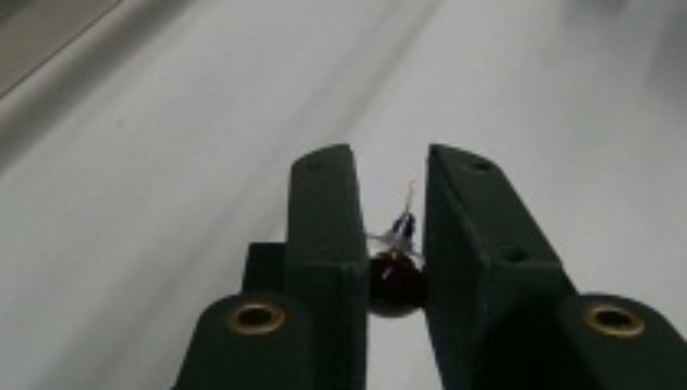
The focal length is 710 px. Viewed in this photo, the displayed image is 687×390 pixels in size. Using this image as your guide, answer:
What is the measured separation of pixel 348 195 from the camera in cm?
9.1

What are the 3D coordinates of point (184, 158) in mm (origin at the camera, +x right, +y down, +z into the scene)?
(-45, -10, 198)

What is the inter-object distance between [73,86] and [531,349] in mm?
167

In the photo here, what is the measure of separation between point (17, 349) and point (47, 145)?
5.8cm

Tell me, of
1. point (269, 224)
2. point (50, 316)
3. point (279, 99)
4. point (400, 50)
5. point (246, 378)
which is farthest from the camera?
point (400, 50)

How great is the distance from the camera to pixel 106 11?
0.412 feet

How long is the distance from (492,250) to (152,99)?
0.15 meters

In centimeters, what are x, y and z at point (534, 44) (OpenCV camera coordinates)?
(6.9, -5.5, 25.6)

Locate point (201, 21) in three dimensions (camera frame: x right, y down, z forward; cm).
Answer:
(-4.7, -5.7, 22.9)

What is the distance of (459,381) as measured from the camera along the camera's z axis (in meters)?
0.08

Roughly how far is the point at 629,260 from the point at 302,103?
0.353 feet

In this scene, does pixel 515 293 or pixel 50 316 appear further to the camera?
pixel 50 316

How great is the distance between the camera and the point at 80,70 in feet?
0.68

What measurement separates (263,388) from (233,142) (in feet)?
0.49

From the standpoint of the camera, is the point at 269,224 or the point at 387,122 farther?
the point at 387,122

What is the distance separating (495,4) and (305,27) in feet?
0.25

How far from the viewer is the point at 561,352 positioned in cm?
7.0

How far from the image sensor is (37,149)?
18.9 centimetres

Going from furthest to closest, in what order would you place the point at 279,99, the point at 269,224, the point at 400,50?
the point at 400,50 → the point at 279,99 → the point at 269,224

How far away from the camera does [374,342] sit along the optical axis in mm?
179

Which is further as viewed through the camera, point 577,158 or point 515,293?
point 577,158

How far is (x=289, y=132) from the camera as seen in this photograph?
8.29 inches

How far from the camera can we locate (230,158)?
20.1 cm
